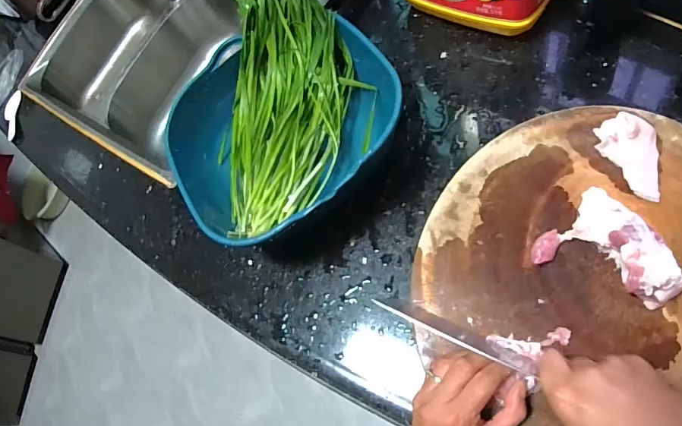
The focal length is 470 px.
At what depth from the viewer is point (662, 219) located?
0.36 metres

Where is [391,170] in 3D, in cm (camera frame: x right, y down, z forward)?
(5.6, -4.7, 51.6)

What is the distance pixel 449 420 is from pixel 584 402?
0.11 meters

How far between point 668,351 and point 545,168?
0.21 m

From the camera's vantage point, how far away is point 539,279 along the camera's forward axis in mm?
384

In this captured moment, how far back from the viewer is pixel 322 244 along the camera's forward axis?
510 millimetres

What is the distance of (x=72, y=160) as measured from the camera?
0.72 m

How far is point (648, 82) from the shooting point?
1.474 ft

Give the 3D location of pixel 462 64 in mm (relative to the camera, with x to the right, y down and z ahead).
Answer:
(140, -180, 532)

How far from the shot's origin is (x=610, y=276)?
365 millimetres

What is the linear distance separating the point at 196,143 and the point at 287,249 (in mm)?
169

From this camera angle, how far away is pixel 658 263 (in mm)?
309

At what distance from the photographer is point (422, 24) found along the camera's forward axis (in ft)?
1.87

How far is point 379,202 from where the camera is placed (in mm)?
507

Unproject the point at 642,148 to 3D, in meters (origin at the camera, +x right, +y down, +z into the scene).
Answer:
(0.288, -0.066, 0.382)
